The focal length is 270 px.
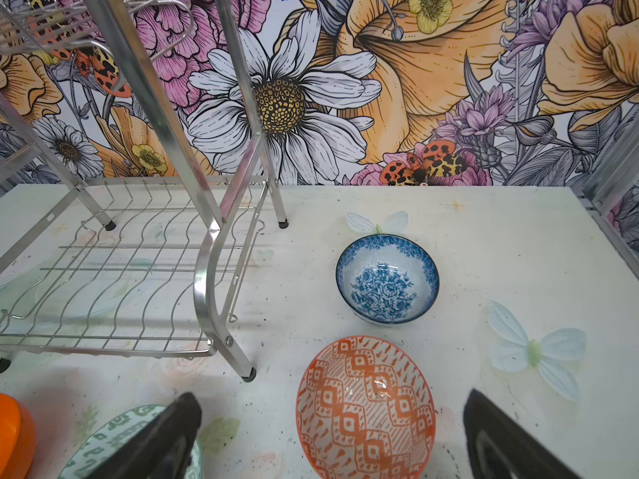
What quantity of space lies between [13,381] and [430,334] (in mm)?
500

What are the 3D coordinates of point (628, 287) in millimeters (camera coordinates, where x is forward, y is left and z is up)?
(329, -401, -58)

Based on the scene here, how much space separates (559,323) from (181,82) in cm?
62.4

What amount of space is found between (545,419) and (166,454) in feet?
1.103

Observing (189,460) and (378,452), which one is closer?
(189,460)

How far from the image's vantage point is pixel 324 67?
40.7cm

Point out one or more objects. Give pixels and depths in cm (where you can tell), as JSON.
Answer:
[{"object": "silver wire dish rack", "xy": [120, 270]}, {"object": "orange-red patterned bowl", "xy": [365, 410], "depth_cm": 26.0}, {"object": "blue-white floral bowl", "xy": [387, 278], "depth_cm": 35.5}]

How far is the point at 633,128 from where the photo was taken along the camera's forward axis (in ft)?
1.313

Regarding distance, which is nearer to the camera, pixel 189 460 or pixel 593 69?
pixel 189 460

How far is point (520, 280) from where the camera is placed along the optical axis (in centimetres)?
35.0

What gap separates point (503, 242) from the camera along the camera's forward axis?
0.394 metres

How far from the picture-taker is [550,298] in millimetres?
329

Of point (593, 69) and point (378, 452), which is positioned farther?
point (593, 69)

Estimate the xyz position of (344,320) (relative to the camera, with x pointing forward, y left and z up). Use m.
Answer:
(0.334, -0.033, -0.097)

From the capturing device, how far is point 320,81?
1.381 feet

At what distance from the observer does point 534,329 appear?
30.5 centimetres

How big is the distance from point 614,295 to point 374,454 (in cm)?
35.7

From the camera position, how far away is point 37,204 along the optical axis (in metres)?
0.559
